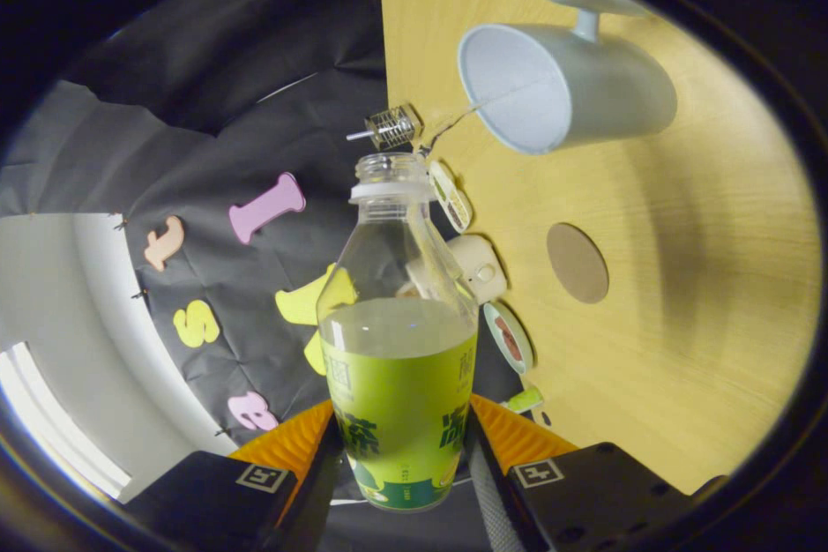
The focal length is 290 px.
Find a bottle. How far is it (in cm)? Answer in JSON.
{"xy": [399, 309], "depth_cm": 8.7}
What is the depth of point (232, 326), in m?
0.912
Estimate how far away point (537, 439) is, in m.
0.082
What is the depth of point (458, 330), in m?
0.090
